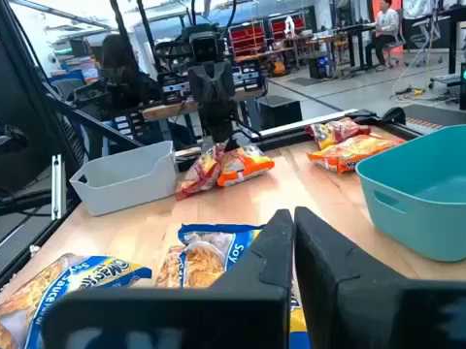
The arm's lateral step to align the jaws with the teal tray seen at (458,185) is 263 mm right.
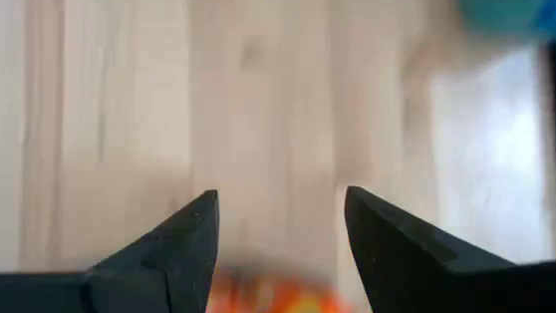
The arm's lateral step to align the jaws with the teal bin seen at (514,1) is 289 mm right.
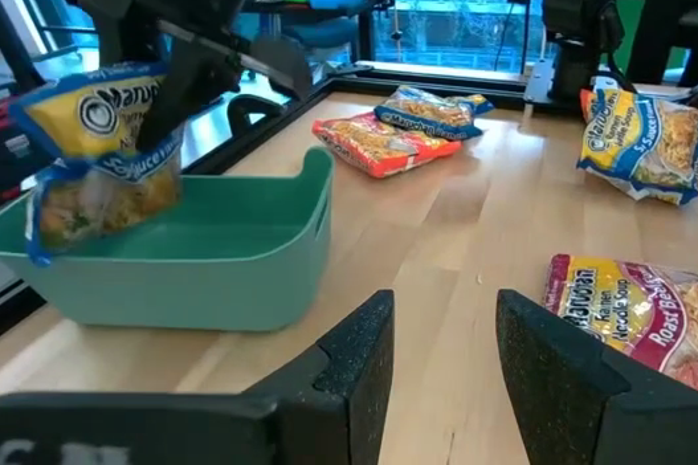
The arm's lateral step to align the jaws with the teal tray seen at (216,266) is 117 mm left.
